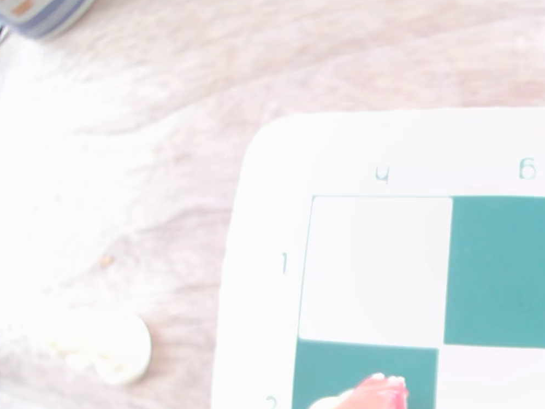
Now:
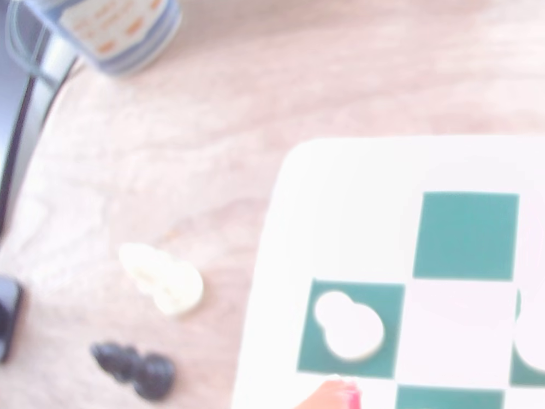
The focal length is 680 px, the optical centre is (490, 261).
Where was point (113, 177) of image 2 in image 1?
[38, 177]
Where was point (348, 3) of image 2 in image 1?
out of view
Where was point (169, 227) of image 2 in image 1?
[103, 250]
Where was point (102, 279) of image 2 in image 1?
[34, 320]
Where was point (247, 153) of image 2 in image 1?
[196, 138]
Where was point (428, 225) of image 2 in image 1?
[462, 245]
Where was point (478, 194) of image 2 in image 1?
[536, 201]
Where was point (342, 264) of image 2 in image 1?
[338, 311]
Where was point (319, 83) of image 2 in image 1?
[292, 29]
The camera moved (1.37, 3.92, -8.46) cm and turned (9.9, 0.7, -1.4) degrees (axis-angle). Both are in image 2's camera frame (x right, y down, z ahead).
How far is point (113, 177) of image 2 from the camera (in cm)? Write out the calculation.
In image 1: (38, 177)
Lens distortion: too large to triangulate
Estimated depth ≈ 27.8 cm
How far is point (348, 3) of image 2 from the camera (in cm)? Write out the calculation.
In image 1: out of view, so can't triangulate
Estimated depth ≈ 30.0 cm
